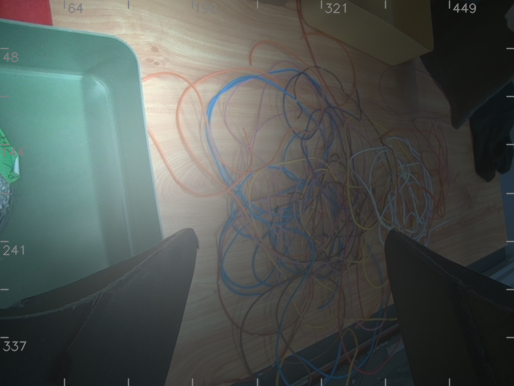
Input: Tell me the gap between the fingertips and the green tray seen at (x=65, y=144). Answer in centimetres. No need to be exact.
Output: 18 centimetres
